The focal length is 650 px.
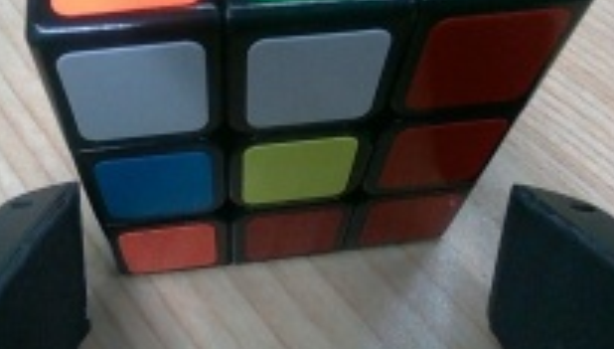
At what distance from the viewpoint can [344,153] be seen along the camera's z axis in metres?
0.075

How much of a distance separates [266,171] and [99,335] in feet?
0.146

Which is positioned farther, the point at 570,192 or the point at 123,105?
the point at 570,192

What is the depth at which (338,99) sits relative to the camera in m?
0.066

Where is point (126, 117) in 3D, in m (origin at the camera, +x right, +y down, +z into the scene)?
(-0.018, -0.006, 0.062)

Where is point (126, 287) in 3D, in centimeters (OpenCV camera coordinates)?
(-3.0, 1.9, 10.3)

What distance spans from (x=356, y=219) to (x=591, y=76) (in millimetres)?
73

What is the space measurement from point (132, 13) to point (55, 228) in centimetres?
3.4

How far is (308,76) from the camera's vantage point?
6.2 centimetres

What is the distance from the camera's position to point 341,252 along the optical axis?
111mm

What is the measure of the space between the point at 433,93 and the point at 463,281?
0.051 meters

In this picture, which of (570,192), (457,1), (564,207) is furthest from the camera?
(570,192)

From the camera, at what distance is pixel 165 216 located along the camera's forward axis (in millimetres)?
80

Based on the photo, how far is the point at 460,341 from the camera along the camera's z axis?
10.5 cm

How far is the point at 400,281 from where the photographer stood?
109 mm

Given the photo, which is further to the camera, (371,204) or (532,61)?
(371,204)

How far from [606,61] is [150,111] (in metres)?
0.109

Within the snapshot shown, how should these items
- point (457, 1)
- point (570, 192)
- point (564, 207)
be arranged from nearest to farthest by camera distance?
1. point (457, 1)
2. point (564, 207)
3. point (570, 192)

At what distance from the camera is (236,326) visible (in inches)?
4.01

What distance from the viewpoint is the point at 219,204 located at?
0.260 ft

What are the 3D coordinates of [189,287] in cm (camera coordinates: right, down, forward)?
(-1.9, 1.9, 10.4)

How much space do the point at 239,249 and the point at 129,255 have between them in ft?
0.062

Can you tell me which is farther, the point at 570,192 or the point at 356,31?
the point at 570,192
